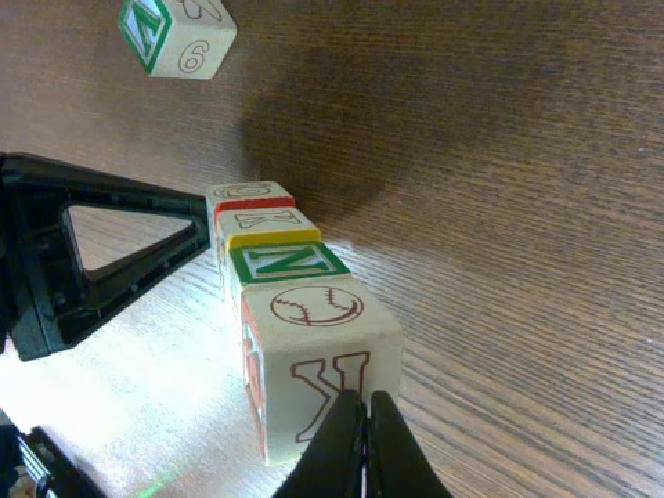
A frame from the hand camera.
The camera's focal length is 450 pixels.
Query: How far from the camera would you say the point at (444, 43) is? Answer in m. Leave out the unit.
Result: 0.137
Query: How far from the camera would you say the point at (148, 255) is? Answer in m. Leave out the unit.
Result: 0.191
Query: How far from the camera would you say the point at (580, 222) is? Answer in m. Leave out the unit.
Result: 0.124
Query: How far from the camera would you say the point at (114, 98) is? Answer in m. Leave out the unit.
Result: 0.273
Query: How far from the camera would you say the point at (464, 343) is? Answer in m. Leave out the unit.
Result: 0.158
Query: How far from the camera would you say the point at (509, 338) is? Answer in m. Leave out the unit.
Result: 0.146
